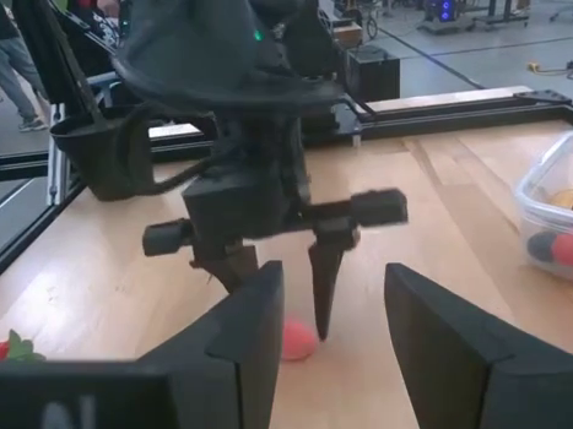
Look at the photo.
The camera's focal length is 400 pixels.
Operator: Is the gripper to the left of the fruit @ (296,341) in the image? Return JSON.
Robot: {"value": false}
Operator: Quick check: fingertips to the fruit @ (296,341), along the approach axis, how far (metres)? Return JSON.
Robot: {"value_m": 0.129}
